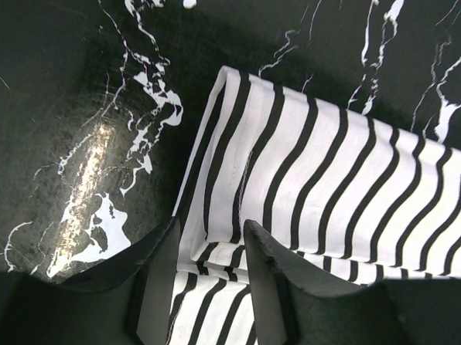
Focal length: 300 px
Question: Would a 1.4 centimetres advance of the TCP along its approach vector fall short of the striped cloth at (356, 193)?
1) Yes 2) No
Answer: 1

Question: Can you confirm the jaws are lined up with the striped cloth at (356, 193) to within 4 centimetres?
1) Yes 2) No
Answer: 2

